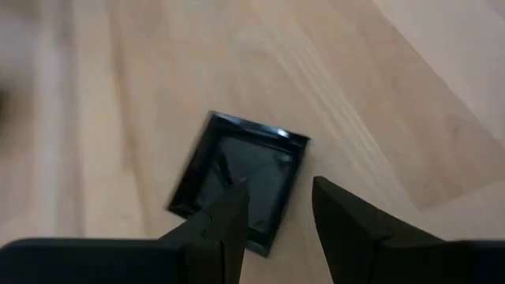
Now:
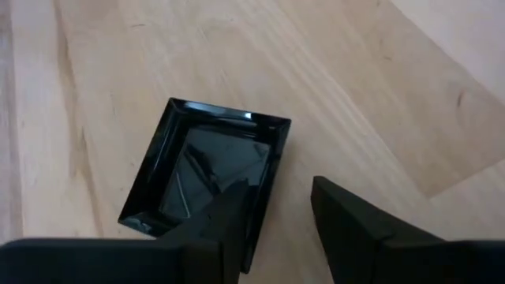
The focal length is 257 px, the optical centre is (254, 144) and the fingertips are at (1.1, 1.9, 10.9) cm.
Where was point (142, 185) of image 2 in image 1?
[186, 181]
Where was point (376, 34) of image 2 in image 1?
[391, 67]
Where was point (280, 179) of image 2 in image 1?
[299, 187]
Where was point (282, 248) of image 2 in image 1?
[296, 244]
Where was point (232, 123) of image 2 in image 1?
[261, 136]
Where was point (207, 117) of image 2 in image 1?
[241, 129]
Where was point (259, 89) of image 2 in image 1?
[285, 108]
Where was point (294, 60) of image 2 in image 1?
[317, 84]
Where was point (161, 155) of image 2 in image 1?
[201, 157]
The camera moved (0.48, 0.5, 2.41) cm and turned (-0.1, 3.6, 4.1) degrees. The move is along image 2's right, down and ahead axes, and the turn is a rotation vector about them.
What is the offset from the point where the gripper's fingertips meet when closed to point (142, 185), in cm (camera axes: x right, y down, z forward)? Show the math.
In image 1: (186, 181)
Lens distortion: small
Without the rotation = (186, 181) rotated by (0.1, -3.6, -4.1) degrees = (171, 187)
Shift in x = 171 - 142 = 29 px
Pixels from centre = 171 - 254 = -83 px
Depth = (focal length × move right - pixels from centre × move ahead) / shift = (257 × 0.48 - (-83) × 2.41) / 29 = (123.36 - (-200.03)) / 29 = 323.39 / 29 = 11.2 cm
Right of the camera = (x - centre x) × depth / focal length = (142 - 254) × 11.2 / 257 = -4.9 cm
Down from the camera = (y - centre y) × depth / focal length = (185 - 144) × 11.2 / 257 = 1.8 cm
Offset = (right, down, depth) - fingertips = (-4.9, 1.8, 11.2) - (1.1, 1.9, 10.9) = (-6.0, -0.1, 0.3) cm
Between the fingers? no
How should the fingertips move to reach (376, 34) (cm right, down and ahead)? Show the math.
In image 1: (391, 67)
Lens distortion: small
Without the rotation = (391, 67) rotated by (0.1, -3.6, -4.1) degrees = (365, 60)
Shift in y = 60 - 34 = 26 px
Pixels from centre = 60 - 144 = -84 px
Depth = (focal length × move down - pixels from centre × move ahead) / shift = (257 × 0.5 - (-84) × 2.41) / 26 = (128.5 - (-202.44)) / 26 = 330.94 / 26 = 12.7 cm
Right of the camera = (x - centre x) × depth / focal length = (376 - 254) × 12.7 / 257 = 6.0 cm
Down from the camera = (y - centre y) × depth / focal length = (34 - 144) × 12.7 / 257 = -5.4 cm
Offset = (right, down, depth) - fingertips = (6.0, -5.4, 12.7) - (1.1, 1.9, 10.9) = (4.9, -7.3, 1.8) cm
Between the fingers? no
